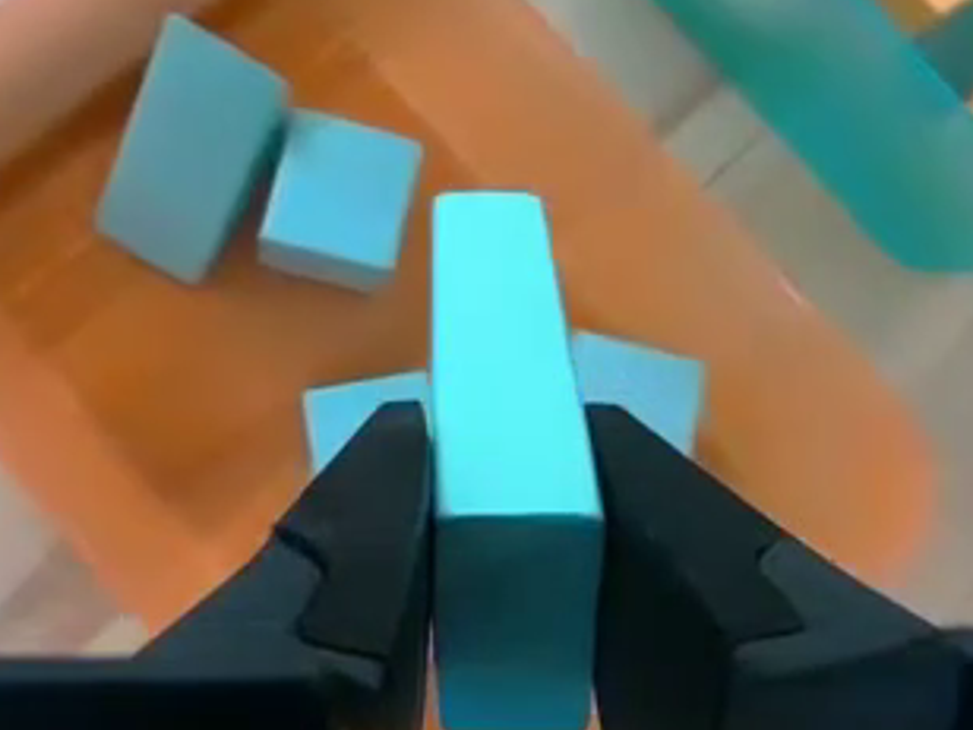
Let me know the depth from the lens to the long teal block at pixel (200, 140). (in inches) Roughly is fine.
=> 9 inches
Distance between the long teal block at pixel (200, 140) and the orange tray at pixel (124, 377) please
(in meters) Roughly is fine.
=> 0.06 meters
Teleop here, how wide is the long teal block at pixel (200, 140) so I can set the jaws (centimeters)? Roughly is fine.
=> 3 centimeters
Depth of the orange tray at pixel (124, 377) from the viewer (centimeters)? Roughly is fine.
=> 24 centimeters
